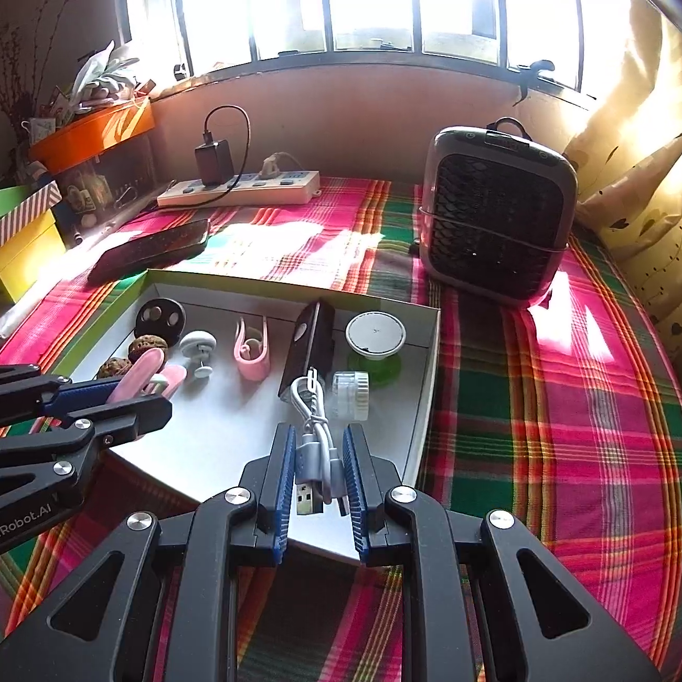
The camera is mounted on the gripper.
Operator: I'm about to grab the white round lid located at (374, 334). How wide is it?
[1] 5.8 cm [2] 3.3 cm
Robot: 2
